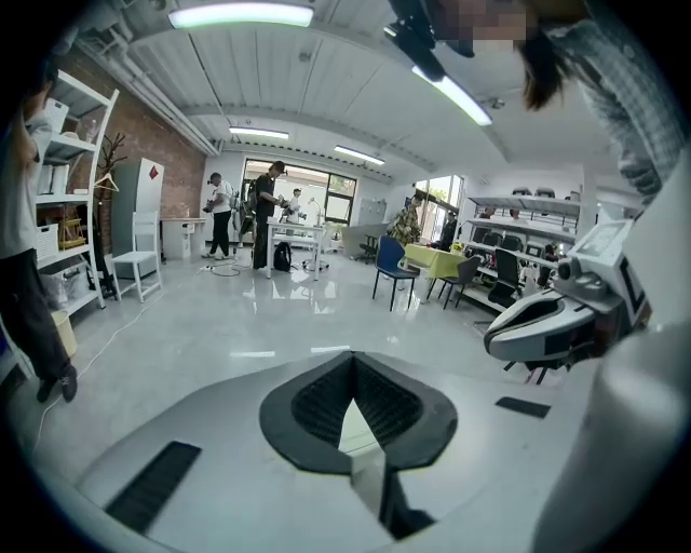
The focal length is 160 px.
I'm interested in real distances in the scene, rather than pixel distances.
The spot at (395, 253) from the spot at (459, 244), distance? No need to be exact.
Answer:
I get 1.10 metres.
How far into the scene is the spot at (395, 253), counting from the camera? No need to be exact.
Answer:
Its depth is about 2.09 metres.
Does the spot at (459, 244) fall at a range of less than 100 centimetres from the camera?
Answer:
No
